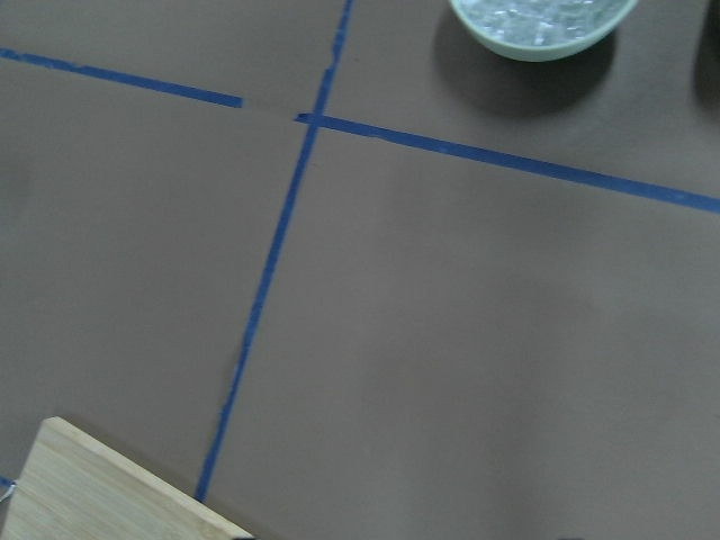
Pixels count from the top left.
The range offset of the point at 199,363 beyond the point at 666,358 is 91 mm.
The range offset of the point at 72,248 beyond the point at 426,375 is 98 mm.
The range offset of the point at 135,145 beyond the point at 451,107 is 73 mm.
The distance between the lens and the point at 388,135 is 423 mm.
